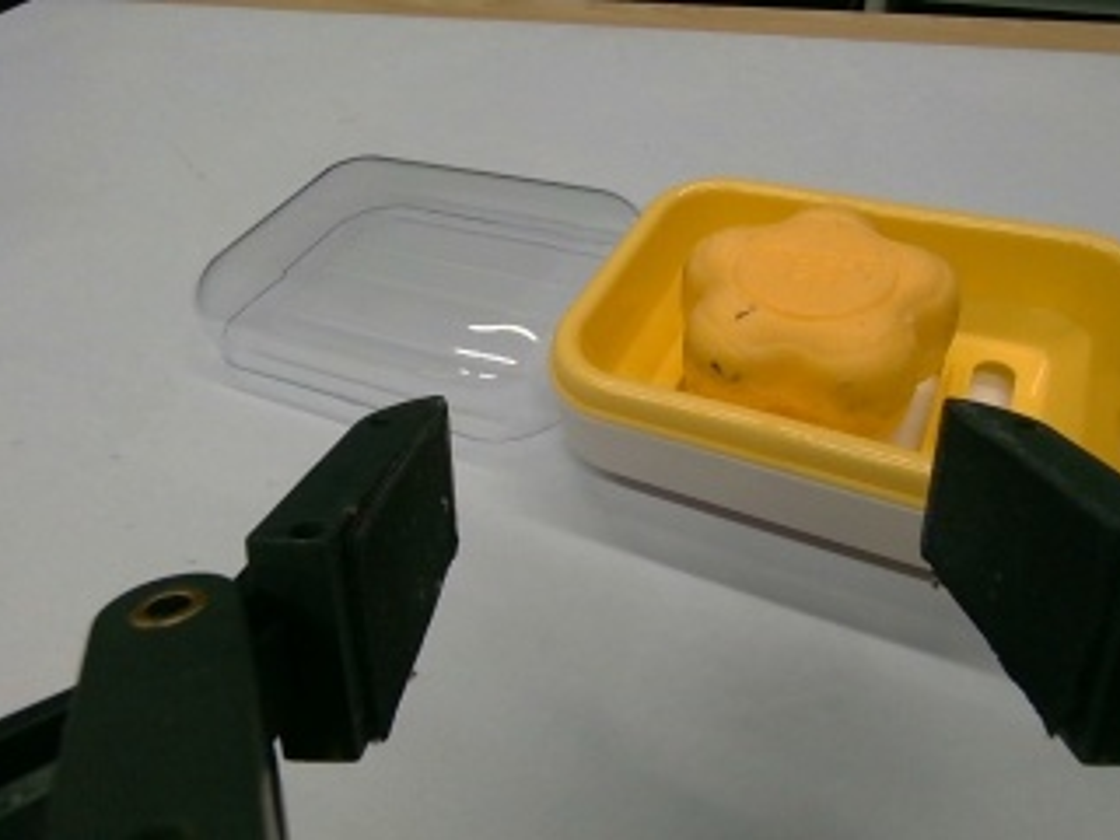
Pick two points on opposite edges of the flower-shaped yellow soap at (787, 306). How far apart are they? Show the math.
True size ≈ 6.2 cm
Endpoints: (683, 279), (947, 347)
Size in pixels = sqrt((947 - 683)^2 + (347 - 279)^2) = 273 px
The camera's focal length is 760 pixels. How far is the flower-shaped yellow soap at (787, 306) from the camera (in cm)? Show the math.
Depth = focal length * true size / size in pixels = 760 * 6.2 / 273 = 17.3 cm
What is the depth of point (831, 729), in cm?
14.8
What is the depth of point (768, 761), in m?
0.145
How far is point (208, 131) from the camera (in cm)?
35.9
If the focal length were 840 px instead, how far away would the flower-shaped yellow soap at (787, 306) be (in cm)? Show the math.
Depth = focal length * true size / size in pixels = 840 * 6.2 / 273 = 19.1 cm
